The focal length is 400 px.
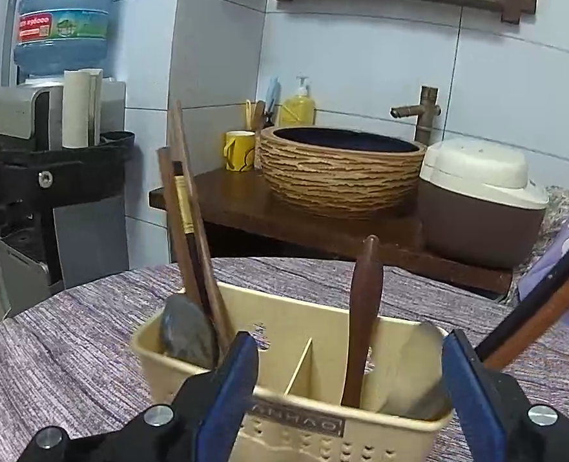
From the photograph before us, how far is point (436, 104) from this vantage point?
0.991 meters

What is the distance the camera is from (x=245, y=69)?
3.704 ft

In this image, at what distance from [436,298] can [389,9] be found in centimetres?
85.5

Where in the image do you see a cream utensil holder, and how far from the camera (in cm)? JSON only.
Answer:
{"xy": [309, 439], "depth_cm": 15.0}

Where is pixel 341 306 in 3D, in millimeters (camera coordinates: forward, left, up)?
(484, -70, -94)

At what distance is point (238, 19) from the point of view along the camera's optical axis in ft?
3.343

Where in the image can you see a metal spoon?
(416,369)

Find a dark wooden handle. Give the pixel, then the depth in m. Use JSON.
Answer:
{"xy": [365, 310], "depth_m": 0.186}

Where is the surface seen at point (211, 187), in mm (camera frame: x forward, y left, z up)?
(953, 179, 105)

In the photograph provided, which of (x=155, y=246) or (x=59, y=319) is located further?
(x=155, y=246)

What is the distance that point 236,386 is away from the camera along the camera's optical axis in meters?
0.102

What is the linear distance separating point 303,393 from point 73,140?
78.4 centimetres

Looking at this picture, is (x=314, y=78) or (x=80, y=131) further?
(x=314, y=78)

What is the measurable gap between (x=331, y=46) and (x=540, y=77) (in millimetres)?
601

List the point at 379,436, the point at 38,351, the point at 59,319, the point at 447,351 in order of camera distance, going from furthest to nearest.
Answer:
the point at 59,319
the point at 38,351
the point at 379,436
the point at 447,351

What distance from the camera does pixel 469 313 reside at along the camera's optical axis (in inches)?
18.46

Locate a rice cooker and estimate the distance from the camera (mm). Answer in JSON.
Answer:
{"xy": [478, 208], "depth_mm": 562}

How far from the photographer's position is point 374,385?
206 mm

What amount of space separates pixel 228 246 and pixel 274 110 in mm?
467

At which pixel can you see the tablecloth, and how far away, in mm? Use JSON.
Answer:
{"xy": [57, 335], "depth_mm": 389}

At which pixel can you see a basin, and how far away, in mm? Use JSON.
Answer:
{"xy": [343, 173], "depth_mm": 724}

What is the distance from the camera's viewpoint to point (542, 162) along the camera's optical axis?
0.903 metres

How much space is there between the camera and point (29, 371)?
325 mm
